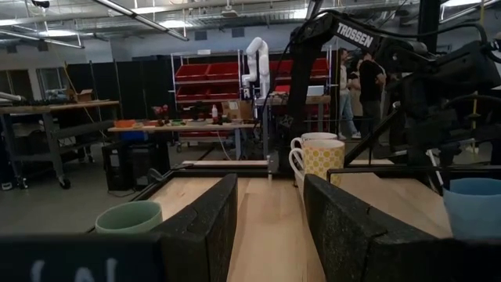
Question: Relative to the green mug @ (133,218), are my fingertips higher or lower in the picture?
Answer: higher

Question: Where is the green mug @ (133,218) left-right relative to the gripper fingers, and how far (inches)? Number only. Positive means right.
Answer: -7.7

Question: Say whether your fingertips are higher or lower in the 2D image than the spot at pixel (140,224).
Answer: higher

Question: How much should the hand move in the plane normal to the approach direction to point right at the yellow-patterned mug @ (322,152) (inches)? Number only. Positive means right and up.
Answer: [+5.0, -5.1]

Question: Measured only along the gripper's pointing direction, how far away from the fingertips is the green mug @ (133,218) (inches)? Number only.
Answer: 9.1

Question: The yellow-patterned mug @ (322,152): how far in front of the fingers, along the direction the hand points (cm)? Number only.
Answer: 36.5

